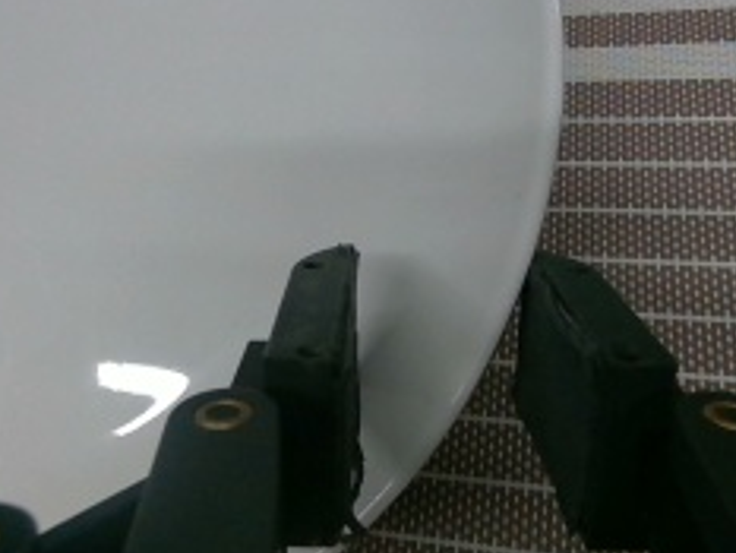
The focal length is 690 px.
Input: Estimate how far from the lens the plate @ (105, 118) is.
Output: Roughly 13.0 cm.
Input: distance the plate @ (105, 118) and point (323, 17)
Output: roughly 4.8 cm
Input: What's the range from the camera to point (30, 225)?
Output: That's 13.3 cm.
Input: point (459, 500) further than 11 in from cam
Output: Nope.
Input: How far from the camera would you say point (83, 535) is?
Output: I'd estimate 6.4 cm.
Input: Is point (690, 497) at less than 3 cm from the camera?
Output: Nope.
